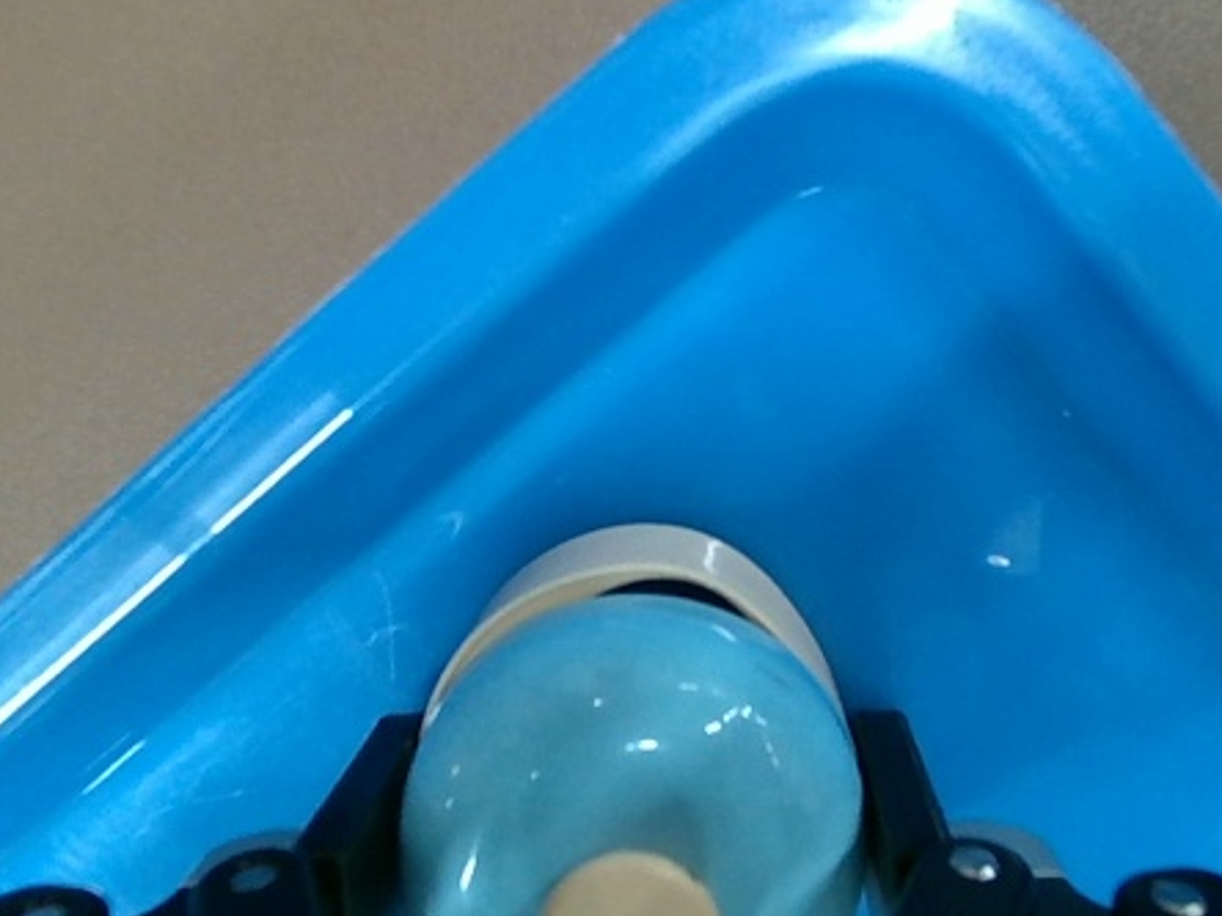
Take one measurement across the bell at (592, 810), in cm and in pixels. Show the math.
Real size ≈ 5.3 cm
Endpoints: (403, 810), (862, 810)
Apparent size = 862 − 403 = 459 px
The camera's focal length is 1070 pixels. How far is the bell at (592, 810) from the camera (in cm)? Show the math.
Depth = focal length × real size / apparent size = 1070 × 5.3 / 459 = 12.4 cm
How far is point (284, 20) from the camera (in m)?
0.148
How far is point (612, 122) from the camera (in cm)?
11.2
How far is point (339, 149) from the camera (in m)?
0.150
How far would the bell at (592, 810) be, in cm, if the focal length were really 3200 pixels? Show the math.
Depth = focal length × real size / apparent size = 3200 × 5.3 / 459 = 36.9 cm
